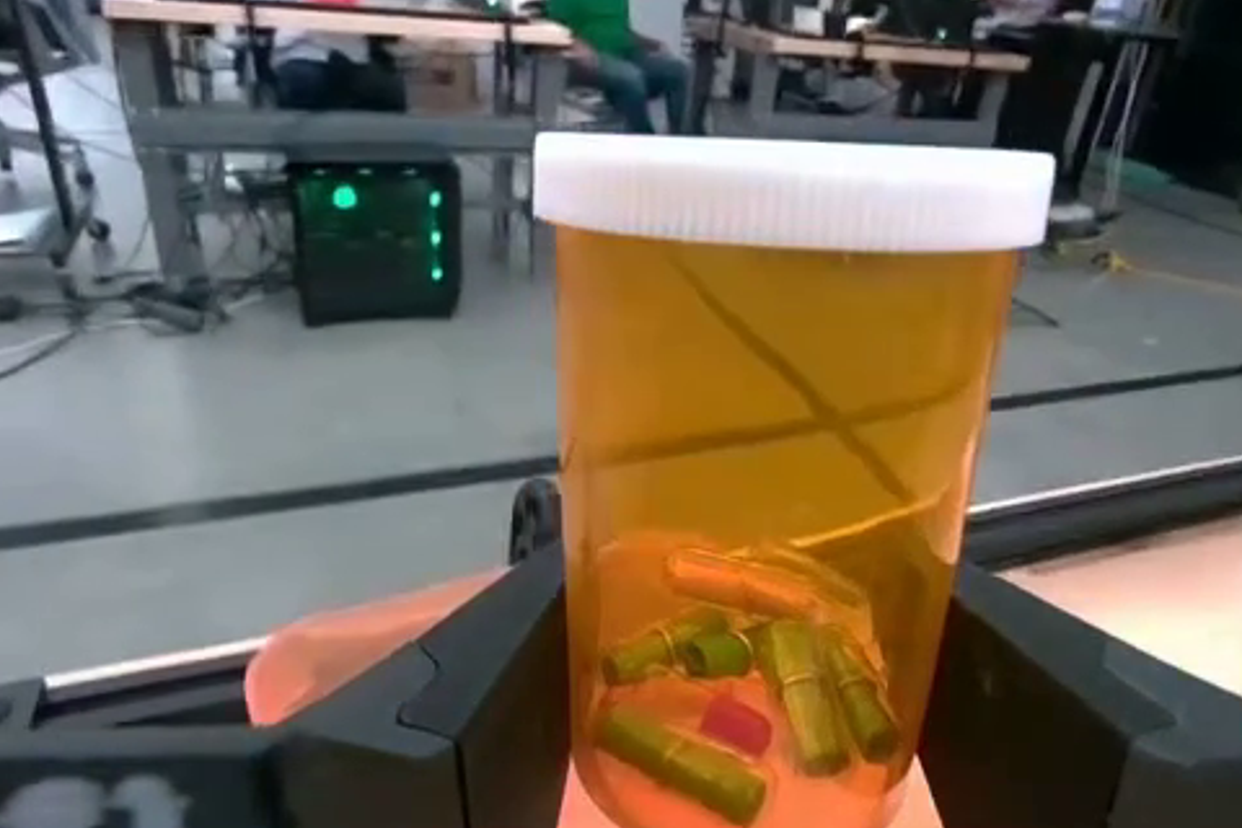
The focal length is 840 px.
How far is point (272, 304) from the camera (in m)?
2.81
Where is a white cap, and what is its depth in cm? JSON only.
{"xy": [715, 190], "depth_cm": 6.6}
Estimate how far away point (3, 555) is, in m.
1.61
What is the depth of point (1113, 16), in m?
3.72
